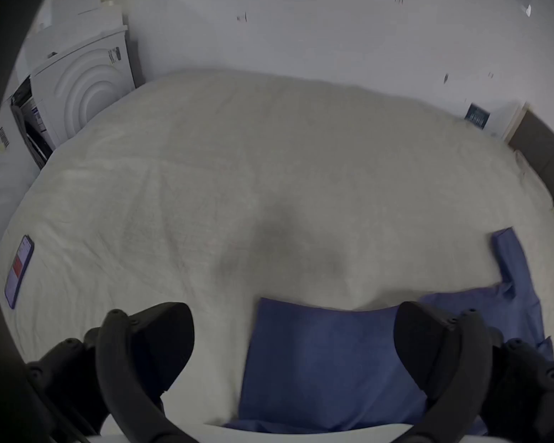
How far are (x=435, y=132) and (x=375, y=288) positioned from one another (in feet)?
1.957

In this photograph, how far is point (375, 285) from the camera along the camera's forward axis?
0.219 metres

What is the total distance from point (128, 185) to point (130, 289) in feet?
0.623

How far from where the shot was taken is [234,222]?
0.264 metres

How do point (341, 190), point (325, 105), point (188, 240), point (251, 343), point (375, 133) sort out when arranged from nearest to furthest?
point (251, 343) → point (188, 240) → point (341, 190) → point (375, 133) → point (325, 105)

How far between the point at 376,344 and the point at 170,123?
1.859 feet

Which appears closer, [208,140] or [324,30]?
[208,140]

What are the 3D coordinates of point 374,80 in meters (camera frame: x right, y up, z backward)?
(0.424, 0.630, -0.681)

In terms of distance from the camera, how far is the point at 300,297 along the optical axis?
213mm

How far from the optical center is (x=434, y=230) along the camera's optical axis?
26.3 centimetres

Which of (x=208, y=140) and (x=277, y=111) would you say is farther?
(x=277, y=111)

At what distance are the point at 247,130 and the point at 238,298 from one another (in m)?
0.331

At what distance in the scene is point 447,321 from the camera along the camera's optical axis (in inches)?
2.02

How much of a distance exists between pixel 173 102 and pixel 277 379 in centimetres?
67.5

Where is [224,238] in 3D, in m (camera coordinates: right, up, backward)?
(-0.066, -0.021, -0.250)

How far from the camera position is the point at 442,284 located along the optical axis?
213 millimetres

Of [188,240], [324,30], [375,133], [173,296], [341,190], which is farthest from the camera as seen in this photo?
[324,30]

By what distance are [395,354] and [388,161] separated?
0.346 metres

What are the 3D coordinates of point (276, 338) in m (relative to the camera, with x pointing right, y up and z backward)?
(-0.003, -0.121, -0.187)

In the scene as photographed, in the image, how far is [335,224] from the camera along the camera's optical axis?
266 millimetres

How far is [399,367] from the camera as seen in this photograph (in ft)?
0.518

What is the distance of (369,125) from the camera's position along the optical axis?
1.466 feet

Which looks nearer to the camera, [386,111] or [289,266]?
[289,266]
